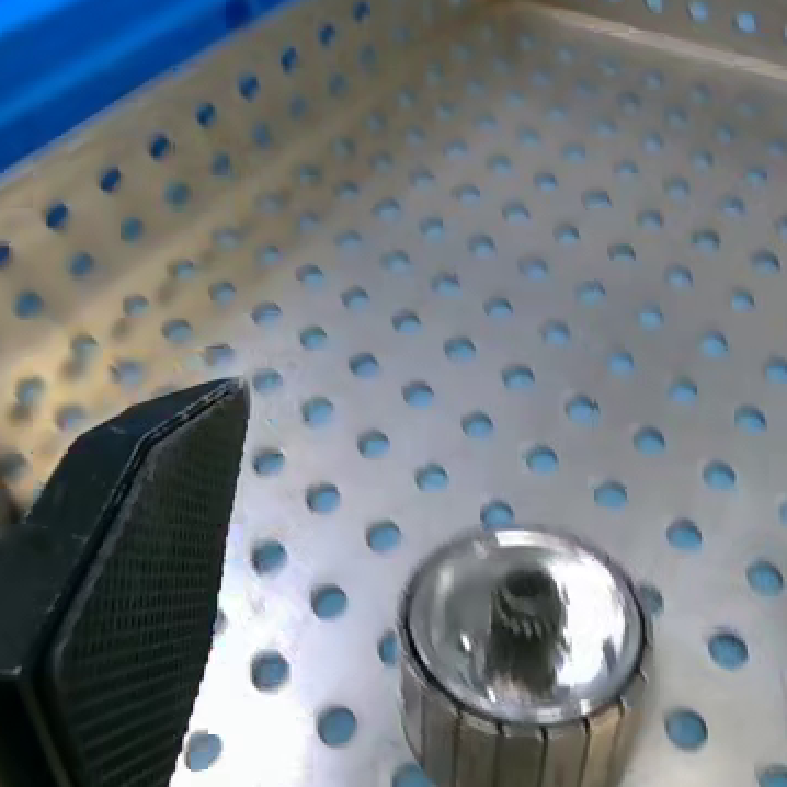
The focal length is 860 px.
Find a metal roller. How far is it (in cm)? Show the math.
Position in the image: (525, 630)
Endpoints: (402, 678), (645, 678)
Apparent size = 645 - 402 = 243 px
Real size ≈ 3.4 cm
Distance from the camera = focal length * real size / apparent size = 860 * 3.4 / 243 = 12.0 cm
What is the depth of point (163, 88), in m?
0.206
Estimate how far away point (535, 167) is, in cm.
23.9
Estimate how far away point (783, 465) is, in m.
0.168
